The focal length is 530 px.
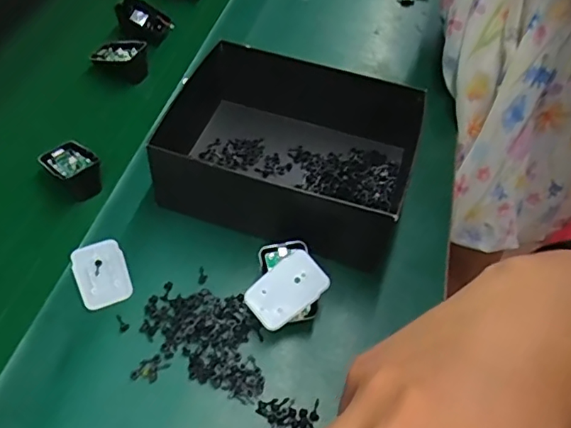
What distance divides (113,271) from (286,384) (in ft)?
0.613

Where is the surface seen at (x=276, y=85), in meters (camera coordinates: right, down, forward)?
(-0.010, -0.147, 0.601)

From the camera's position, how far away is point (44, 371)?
16.45 inches

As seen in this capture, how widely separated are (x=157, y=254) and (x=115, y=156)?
21.2 cm

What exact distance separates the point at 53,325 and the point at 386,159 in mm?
381

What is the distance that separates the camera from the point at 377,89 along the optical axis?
1.824 feet

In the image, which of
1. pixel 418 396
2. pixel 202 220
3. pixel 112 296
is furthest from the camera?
pixel 202 220

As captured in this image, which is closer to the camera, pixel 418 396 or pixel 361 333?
pixel 418 396

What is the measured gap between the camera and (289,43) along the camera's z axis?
76.8 cm

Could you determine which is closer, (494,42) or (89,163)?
(89,163)

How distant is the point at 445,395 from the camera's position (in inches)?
7.51

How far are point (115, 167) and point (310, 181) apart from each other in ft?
0.854

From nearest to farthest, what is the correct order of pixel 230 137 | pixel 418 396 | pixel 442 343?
1. pixel 418 396
2. pixel 442 343
3. pixel 230 137

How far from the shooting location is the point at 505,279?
0.801 feet

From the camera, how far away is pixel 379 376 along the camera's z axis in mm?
205

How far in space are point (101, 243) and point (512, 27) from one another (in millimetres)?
489

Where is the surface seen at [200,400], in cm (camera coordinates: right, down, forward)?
(-6.8, 14.8, 41.9)

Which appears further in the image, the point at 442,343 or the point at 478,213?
the point at 478,213

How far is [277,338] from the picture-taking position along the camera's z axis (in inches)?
17.97

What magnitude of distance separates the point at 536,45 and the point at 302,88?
0.246 meters

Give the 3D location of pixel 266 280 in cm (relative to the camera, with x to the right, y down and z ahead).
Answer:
(-1.7, 5.7, 45.3)

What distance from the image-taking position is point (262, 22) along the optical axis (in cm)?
77.7

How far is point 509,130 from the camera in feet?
1.923
